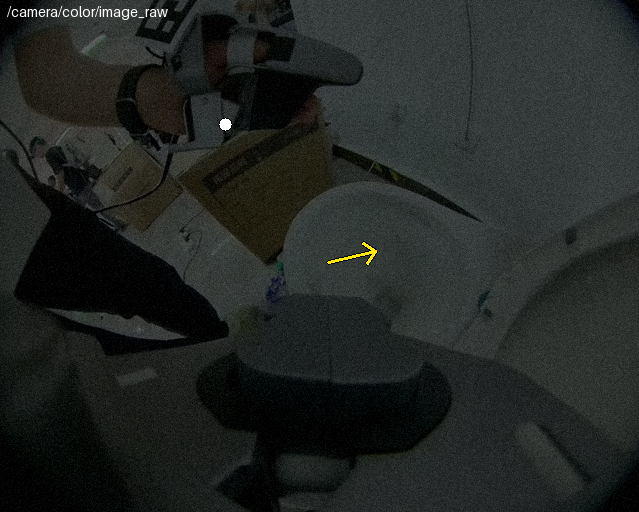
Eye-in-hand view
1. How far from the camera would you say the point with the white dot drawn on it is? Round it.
11 cm
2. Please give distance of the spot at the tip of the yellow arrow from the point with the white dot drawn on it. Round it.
41 cm
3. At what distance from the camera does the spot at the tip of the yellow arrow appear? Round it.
44 cm
